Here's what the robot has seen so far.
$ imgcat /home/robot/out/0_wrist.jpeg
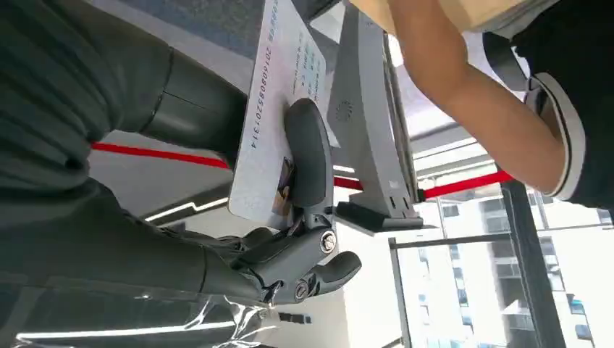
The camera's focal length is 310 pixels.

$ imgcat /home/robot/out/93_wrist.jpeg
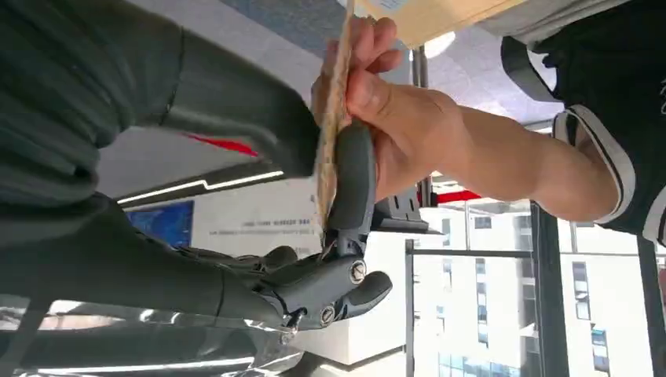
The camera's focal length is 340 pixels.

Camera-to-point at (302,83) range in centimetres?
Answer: The point at (302,83) lies at roughly 238 cm from the camera.
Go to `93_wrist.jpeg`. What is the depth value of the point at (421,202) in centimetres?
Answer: The point at (421,202) sits 156 cm from the camera.
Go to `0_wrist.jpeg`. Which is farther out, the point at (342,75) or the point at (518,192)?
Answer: Looking at the point at (342,75) and the point at (518,192), the one further back is the point at (518,192).
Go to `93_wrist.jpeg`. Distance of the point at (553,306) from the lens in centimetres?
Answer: The estimated depth of the point at (553,306) from the camera is 271 cm.
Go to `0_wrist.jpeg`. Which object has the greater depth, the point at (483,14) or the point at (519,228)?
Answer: In terms of distance to the camera, between the point at (483,14) and the point at (519,228) the larger belongs to the point at (519,228).
